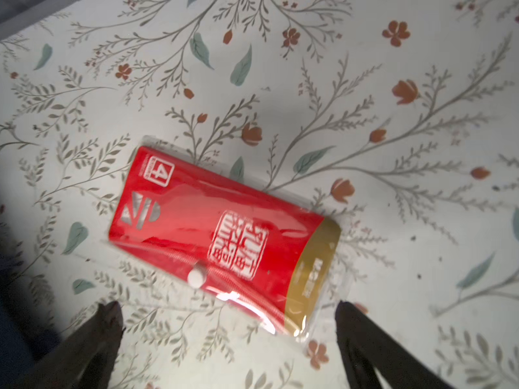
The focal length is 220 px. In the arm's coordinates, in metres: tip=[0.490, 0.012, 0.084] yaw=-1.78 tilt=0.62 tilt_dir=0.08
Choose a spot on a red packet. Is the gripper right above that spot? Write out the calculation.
Red packet: pixel (249, 247)
Going straight down, the gripper lands at: (245, 277)
Error right in the image ≈ 0.003 m
Error up in the image ≈ 0.019 m
Image right, in the arm's axes = (cos(yaw), sin(yaw)) = (cos(-1.78), sin(-1.78)) = (-0.208, -0.978)
Image up, in the arm's axes = (-sin(yaw), cos(yaw)) = (0.978, -0.208)
Move = error right × image right + error up × image up = 0.003 × (-0.208, -0.978) + 0.019 × (0.978, -0.208) = (0.018, -0.007) m
New position = tip + move = (0.490, 0.012) + (0.018, -0.007) = (0.508, 0.005) m
Length of the move = √(0.018² + (-0.007)²) = 0.019 m
Lined up (within 0.02 m)? 0.019 < 0.02, so yes
